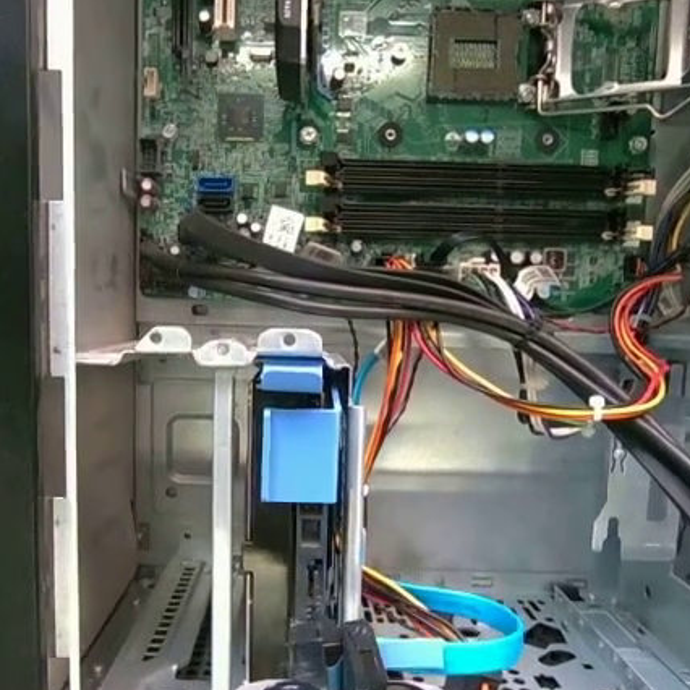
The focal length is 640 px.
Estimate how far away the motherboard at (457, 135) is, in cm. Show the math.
True span ≈ 24.0 cm
Edge pixels: (141, 122), (649, 143)
Span in the image = √((649 - 141)² + (143 - 122)²) = 508 px
Distance = focal length · true span / span in the image = 640 · 24.0 / 508 = 30.2 cm
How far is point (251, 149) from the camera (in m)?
0.30
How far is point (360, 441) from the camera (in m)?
0.19
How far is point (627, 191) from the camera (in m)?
0.29
